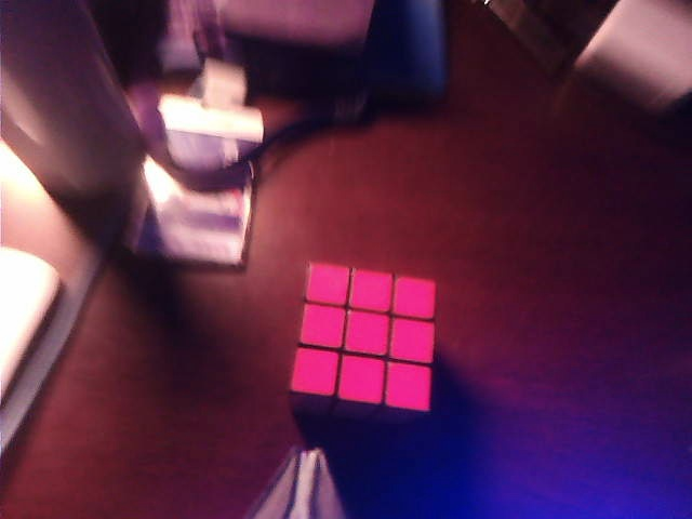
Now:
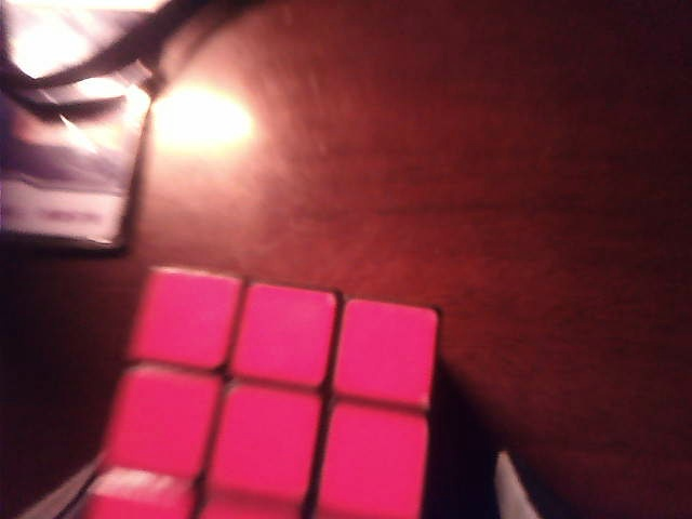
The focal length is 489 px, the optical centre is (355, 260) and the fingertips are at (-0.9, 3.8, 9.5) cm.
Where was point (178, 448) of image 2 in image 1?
[331, 336]
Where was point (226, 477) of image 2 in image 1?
[352, 347]
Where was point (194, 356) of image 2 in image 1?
[332, 300]
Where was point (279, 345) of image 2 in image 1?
[369, 295]
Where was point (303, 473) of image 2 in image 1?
[383, 341]
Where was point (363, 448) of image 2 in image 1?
[407, 334]
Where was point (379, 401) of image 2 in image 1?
[412, 317]
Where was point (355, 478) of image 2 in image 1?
[405, 345]
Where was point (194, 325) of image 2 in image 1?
[331, 288]
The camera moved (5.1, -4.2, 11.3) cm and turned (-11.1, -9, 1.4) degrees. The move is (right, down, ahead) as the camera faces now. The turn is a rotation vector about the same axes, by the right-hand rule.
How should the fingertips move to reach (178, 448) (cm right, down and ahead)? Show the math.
In image 1: (331, 336)
Lens distortion: small
Corrected for the turn = (331, 336) rotated by (11.1, 9, -1.4) degrees = (409, 240)
Disparity in x = 409 - 178 = 231 px
Pixels from centre = 409 - 355 = 54 px
Depth = (focal length * move right - pixels from centre * move ahead) / disparity = (489 * 5.1 - 54 * 11.3) / 231 = (2493.9 - 610.2) / 231 = 1883.7 / 231 = 8.2 cm
Right of the camera = (x - centre x) * depth / focal length = (178 - 355) * 8.2 / 489 = -3.0 cm
Down from the camera = (y - centre y) * depth / focal length = (448 - 260) * 8.2 / 489 = 3.2 cm
Offset = (right, down, depth) - fingertips = (-3.0, 3.2, 8.2) - (-0.9, 3.8, 9.5) = (-2.1, -0.6, -1.3) cm
Between the fingers? maybe
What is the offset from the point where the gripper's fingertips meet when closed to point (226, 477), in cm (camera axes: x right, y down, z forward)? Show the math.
In image 1: (352, 347)
Lens distortion: small
Corrected for the turn = (352, 347) rotated by (11.1, 9, -1.4) degrees = (430, 251)
Disparity in y = 251 - 477 = -226 px
Pixels from centre = 251 - 260 = -9 px
Depth = (focal length * move down - pixels from centre * move ahead) / disparity = (489 * (-4.2) - (-9) * 11.3) / (-226) = (-2053.8 - (-101.7)) / (-226) = -1952.1 / (-226) = 8.6 cm
Right of the camera = (x - centre x) * depth / focal length = (226 - 355) * 8.6 / 489 = -2.3 cm
Down from the camera = (y - centre y) * depth / focal length = (477 - 260) * 8.6 / 489 = 3.8 cm
Offset = (right, down, depth) - fingertips = (-2.3, 3.8, 8.6) - (-0.9, 3.8, 9.5) = (-1.4, 0.0, -0.9) cm
Between the fingers? yes
